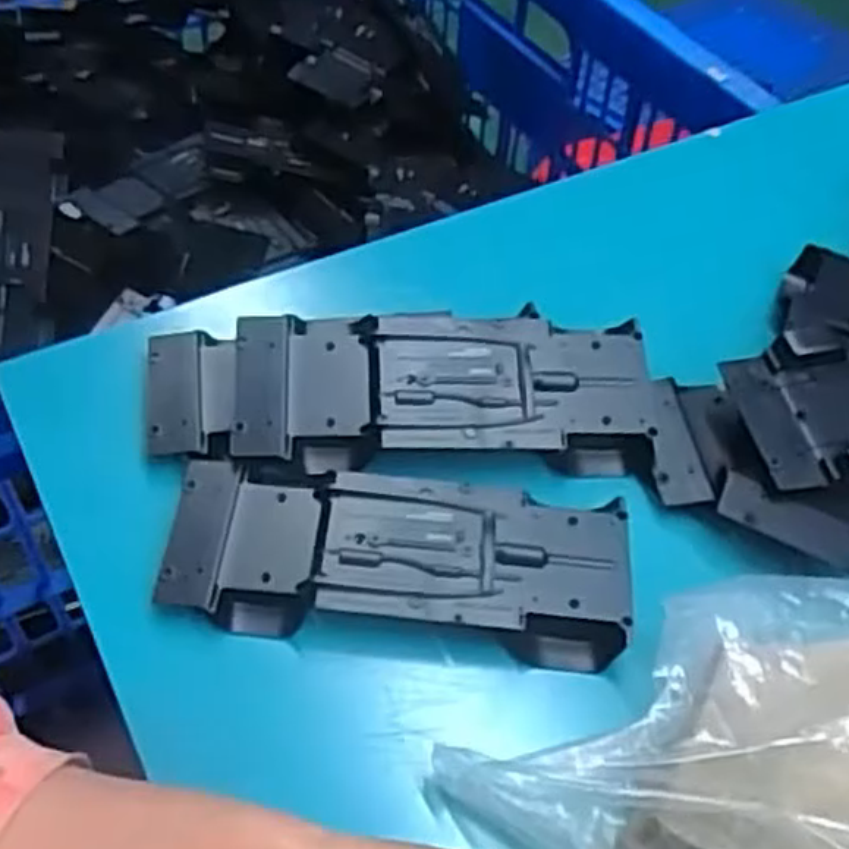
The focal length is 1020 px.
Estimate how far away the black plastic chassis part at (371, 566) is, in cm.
44.4
